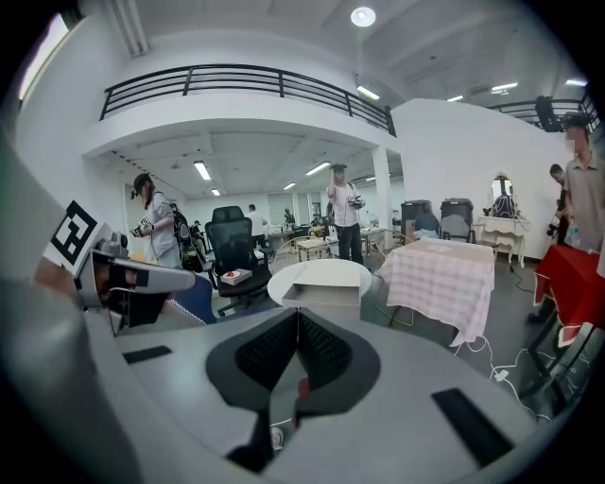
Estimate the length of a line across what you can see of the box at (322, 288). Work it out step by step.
Real size ≈ 24.6 cm
Endpoints: (290, 286), (359, 291)
Apparent size = √((359 − 290)² + (291 − 286)²) = 69 px
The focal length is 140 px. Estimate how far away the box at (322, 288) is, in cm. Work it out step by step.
Depth = focal length × real size / apparent size = 140 × 24.6 / 69 = 49.9 cm
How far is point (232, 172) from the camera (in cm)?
402.9
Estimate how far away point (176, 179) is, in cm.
331.9
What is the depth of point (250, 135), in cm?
228.0
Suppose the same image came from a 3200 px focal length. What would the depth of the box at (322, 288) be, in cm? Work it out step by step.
Depth = focal length × real size / apparent size = 3200 × 24.6 / 69 = 1140.9 cm
